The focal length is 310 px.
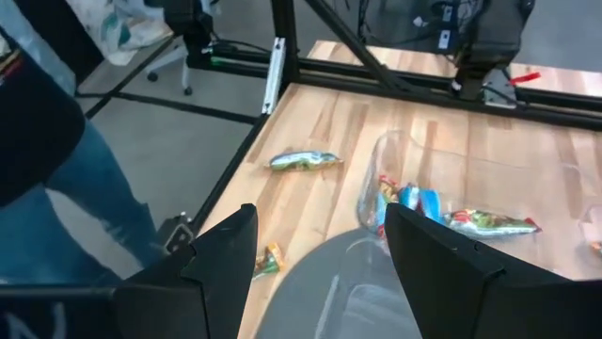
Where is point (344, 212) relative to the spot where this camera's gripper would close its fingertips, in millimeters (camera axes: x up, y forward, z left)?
(-52, 363, -59)

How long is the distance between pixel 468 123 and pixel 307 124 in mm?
303

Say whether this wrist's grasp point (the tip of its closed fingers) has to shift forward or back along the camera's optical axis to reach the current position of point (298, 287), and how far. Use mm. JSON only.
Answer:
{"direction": "forward", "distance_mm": 296}

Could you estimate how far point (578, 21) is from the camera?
7.340 ft

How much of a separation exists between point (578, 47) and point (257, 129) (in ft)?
8.303

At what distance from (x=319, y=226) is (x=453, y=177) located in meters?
0.235

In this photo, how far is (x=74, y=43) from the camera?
7.151 ft

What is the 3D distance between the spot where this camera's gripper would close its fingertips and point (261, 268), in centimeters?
32.8

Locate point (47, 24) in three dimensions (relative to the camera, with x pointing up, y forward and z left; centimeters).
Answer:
(92.9, 198.7, 164.7)

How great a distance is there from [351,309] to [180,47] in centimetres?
232.2

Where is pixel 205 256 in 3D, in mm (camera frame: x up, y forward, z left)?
(-20, 67, 21)

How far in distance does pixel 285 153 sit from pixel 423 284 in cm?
48.2

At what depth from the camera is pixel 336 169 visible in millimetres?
526

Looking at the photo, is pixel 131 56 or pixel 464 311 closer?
pixel 464 311

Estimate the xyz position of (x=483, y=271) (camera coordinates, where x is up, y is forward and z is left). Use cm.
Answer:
(-2.1, 6.2, -3.7)

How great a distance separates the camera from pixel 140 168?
1.693 metres

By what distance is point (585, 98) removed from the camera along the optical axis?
555 millimetres

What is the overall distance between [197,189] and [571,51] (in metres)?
2.539

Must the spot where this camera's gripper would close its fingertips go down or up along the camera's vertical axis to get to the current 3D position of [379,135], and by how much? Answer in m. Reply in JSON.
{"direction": "up", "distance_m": 0.076}

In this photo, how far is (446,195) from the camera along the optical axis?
47.6 cm

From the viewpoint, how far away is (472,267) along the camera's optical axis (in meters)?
0.064

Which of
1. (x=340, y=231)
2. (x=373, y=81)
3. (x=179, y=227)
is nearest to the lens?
(x=179, y=227)

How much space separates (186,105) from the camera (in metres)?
2.007

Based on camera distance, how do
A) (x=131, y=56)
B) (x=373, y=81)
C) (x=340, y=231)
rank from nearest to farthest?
1. (x=340, y=231)
2. (x=373, y=81)
3. (x=131, y=56)

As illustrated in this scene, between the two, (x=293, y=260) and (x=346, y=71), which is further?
(x=346, y=71)

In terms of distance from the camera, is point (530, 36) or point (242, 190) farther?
point (530, 36)

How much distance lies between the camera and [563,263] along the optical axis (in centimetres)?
39.7
